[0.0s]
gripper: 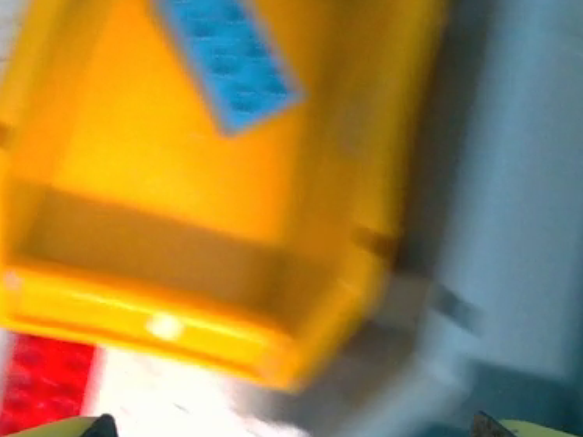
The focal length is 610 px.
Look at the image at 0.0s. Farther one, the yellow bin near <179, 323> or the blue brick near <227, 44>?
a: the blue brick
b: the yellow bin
a
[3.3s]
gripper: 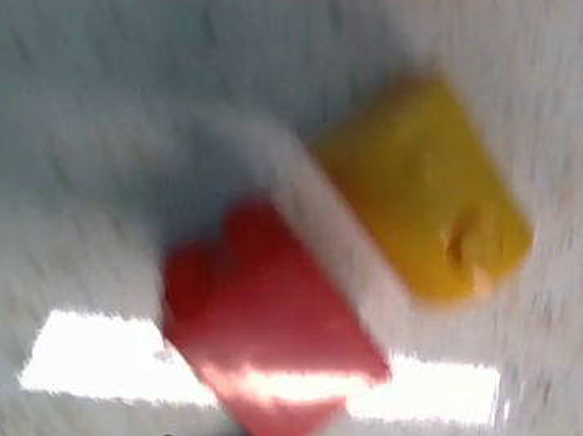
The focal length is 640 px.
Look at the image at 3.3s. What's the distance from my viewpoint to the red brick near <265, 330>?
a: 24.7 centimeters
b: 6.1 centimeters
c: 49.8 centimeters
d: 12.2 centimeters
d
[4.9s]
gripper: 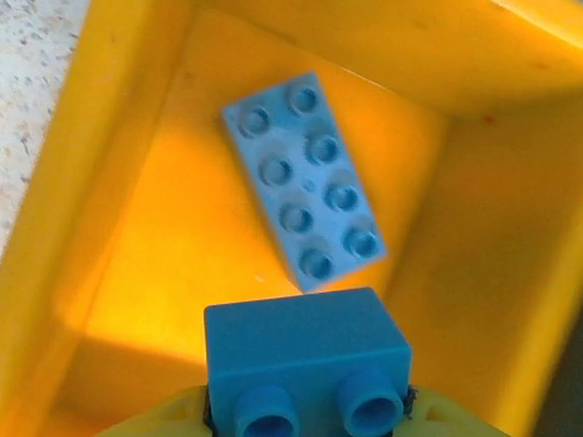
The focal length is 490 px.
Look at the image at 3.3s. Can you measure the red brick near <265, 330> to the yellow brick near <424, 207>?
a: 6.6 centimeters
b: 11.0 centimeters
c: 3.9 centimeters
c
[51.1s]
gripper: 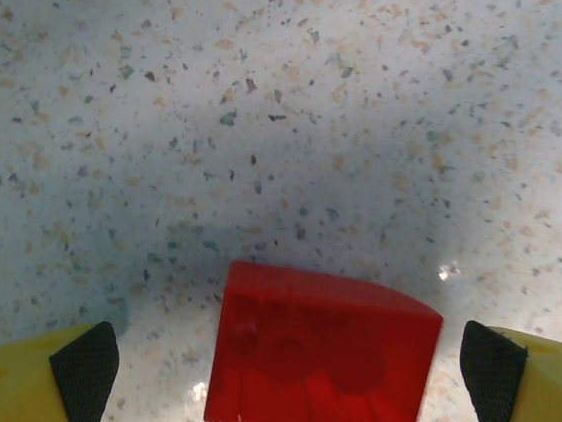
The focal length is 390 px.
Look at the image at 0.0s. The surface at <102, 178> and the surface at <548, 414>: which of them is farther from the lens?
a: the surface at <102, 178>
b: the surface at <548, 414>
b
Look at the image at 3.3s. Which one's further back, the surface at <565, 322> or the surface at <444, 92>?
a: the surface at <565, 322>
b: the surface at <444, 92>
a
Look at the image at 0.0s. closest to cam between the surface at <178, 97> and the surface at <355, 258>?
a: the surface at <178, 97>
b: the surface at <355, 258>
b
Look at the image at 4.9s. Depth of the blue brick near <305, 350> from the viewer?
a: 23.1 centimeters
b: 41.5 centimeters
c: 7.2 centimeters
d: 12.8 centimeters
c
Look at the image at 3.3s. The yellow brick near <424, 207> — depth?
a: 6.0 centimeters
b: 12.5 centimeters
b
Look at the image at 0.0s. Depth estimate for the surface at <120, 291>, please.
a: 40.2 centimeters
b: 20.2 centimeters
b
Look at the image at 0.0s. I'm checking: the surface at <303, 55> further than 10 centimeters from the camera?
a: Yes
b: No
a
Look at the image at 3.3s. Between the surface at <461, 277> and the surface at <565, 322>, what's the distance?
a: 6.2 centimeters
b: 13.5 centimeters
a
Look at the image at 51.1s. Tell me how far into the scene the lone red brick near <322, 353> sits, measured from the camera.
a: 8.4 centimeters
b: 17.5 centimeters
a
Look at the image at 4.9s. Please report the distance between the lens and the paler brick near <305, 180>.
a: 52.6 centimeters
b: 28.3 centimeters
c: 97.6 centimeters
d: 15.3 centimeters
d
